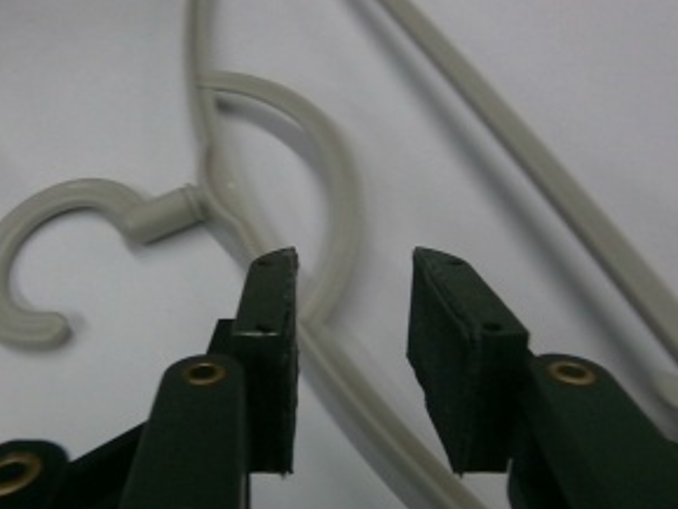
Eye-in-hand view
What's the camera's distance to the point at column 655, row 348? Round it. Say it as you would aloud. fifteen centimetres
How far into the scene is the point at column 71, row 109, counting from the camera? Round it. Say it as you would aloud. twenty-one centimetres
What's the camera's distance to the point at column 247, row 69? Round it. Say it as you would aloud. twenty-two centimetres
What's the depth to the point at column 38, row 228? Round it. Say it as you would aloud. eighteen centimetres
i need the depth for the point at column 357, row 489
Round it. Say it as you would aloud. thirteen centimetres
